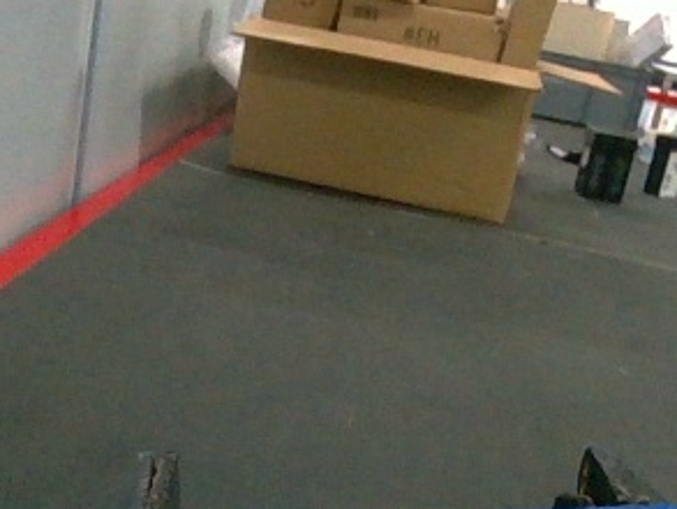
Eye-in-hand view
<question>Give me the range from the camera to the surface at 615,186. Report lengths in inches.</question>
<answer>74.6 inches</answer>
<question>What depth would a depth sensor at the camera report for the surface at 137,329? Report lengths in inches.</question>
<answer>33.4 inches</answer>
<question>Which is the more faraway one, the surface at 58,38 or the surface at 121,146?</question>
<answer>the surface at 121,146</answer>
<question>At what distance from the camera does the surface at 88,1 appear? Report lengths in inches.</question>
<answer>44.8 inches</answer>
